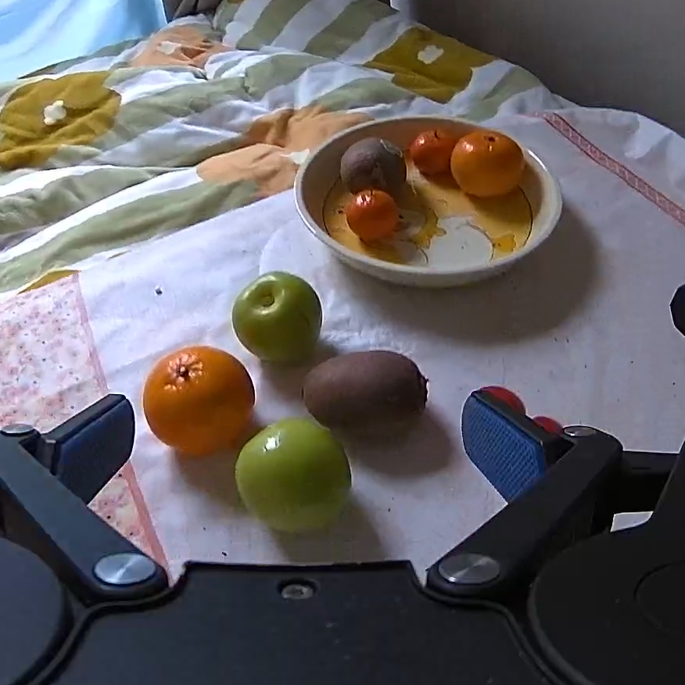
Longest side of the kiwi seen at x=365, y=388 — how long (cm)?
About 6.6cm.

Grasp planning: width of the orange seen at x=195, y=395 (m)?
About 0.060m.

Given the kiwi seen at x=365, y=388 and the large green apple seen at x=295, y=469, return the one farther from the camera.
The kiwi.

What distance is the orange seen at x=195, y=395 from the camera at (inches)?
About 11.5in.

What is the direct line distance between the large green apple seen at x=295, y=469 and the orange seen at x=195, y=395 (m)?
About 0.068m.

